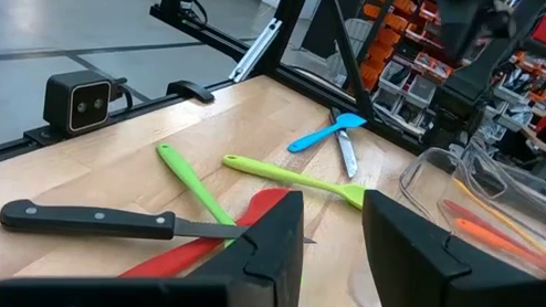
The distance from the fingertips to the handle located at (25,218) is 21.3 cm.
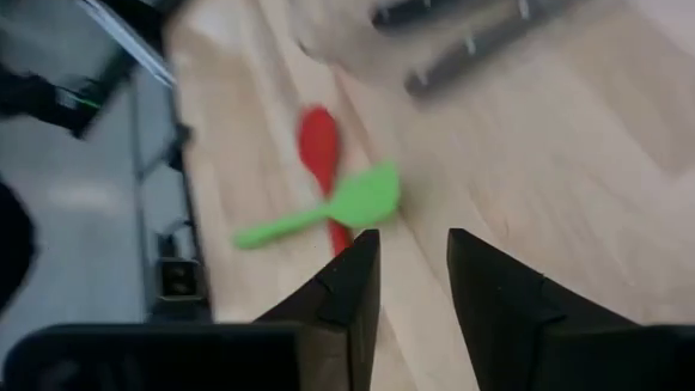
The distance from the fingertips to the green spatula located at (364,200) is 17.5 cm.
